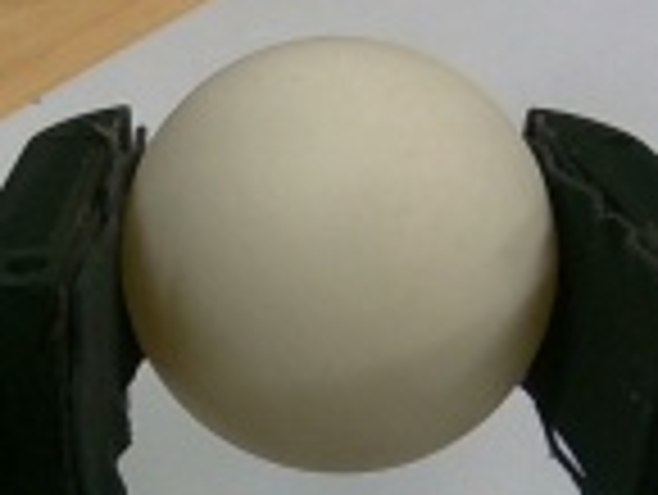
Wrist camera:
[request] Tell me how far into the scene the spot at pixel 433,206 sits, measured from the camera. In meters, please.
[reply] 0.087 m
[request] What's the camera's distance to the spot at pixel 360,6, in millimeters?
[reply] 400 mm
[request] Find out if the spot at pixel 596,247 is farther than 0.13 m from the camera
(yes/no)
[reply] no
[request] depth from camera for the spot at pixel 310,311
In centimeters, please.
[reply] 8.4 cm
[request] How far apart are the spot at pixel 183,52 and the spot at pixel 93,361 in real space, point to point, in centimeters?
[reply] 31.4 cm
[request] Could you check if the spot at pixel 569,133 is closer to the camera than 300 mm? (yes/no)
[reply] yes
